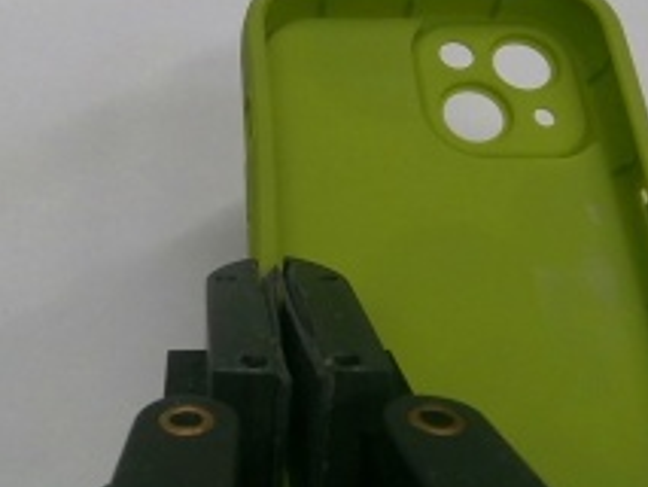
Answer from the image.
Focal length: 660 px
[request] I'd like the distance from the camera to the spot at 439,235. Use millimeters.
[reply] 110
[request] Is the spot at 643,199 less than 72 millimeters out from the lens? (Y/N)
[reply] N
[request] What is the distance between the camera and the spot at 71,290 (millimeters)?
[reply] 156
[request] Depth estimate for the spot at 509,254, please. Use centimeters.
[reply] 11.0
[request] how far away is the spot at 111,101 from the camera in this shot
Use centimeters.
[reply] 18.9
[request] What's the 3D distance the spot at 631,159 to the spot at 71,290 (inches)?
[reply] 4.7
